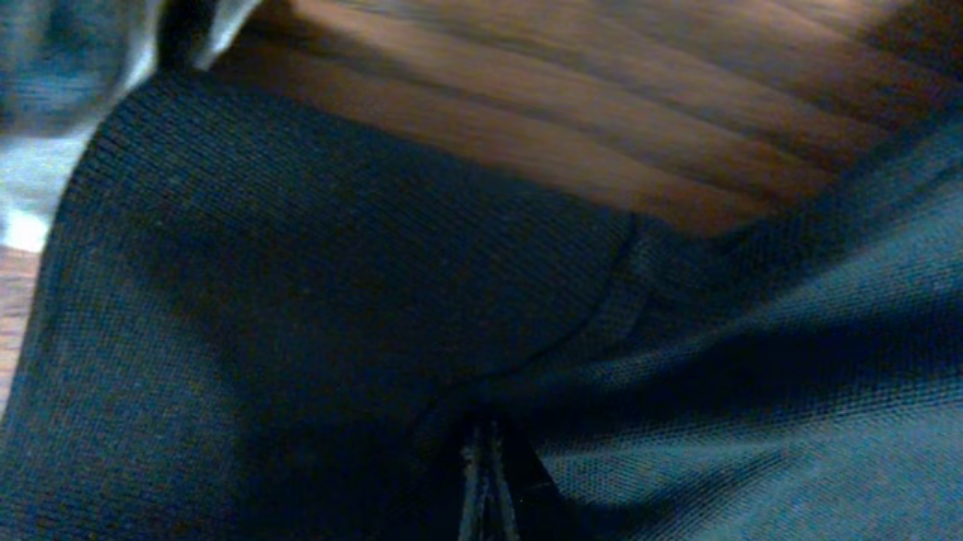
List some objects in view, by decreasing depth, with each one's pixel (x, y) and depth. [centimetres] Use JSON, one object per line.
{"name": "black fabric shirt", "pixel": [256, 316], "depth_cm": 8.4}
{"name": "blue and white cloth", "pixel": [65, 65], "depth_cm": 7.1}

